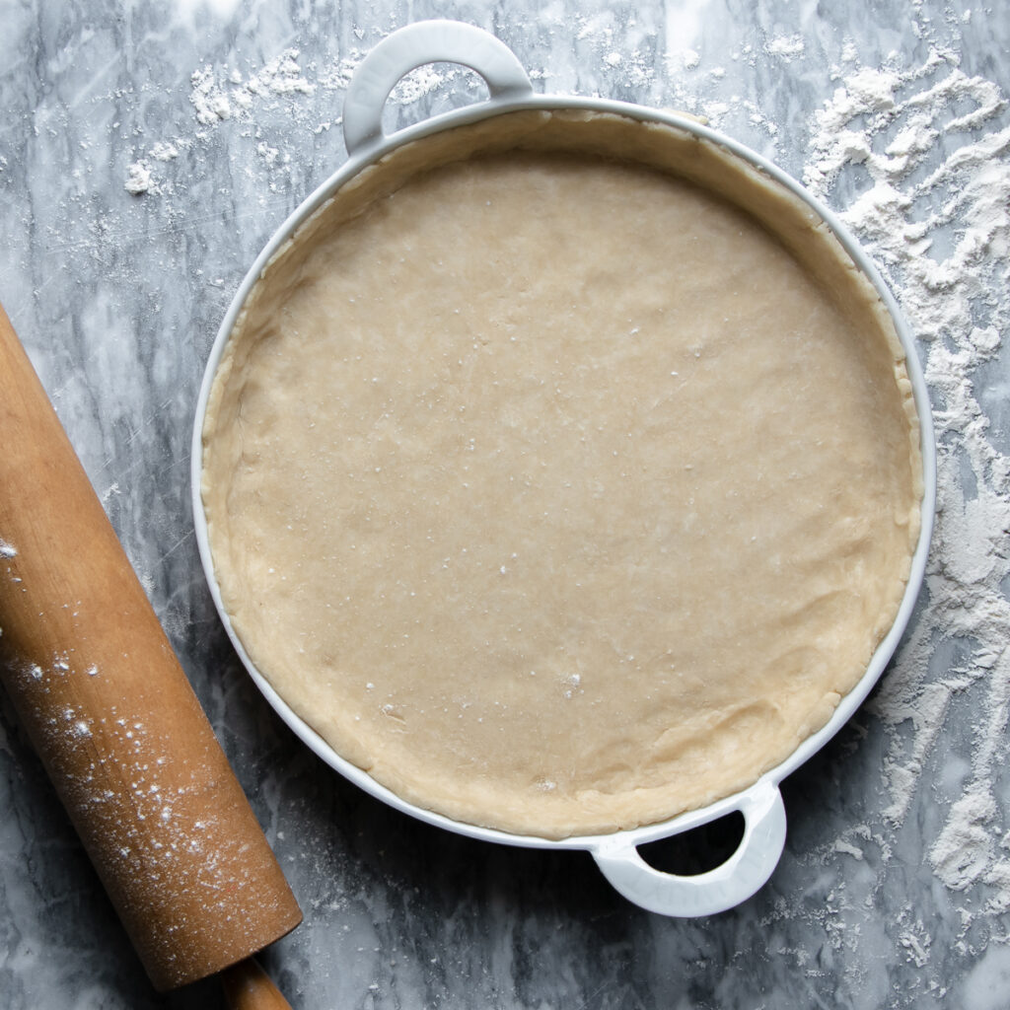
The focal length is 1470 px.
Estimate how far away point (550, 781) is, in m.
0.546
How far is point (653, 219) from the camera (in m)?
0.551
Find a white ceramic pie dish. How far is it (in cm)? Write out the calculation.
Pixel: (761, 791)
Edges: (410, 28), (725, 906)
Size in the image = √((725 - 410)² + (906 - 28)²) = 933 px
Real size ≈ 33.2 cm
Depth = focal length · real size / size in the image = 1470 · 33.2 / 933 = 52.3 cm
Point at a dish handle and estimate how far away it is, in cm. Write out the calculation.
Pixel: (711, 882)
Edges: (620, 892), (784, 835)
Size in the image = √((784 - 620)² + (892 - 835)²) = 174 px
Real size ≈ 6.1 cm
Depth = focal length · real size / size in the image = 1470 · 6.1 / 174 = 51.5 cm
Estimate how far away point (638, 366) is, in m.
0.546
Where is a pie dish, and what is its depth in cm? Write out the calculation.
Pixel: (563, 470)
Edges: (406, 35), (715, 901)
Size in the image = √((715 - 406)² + (901 - 35)²) = 919 px
Real size ≈ 34.2 cm
Depth = focal length · real size / size in the image = 1470 · 34.2 / 919 = 54.7 cm
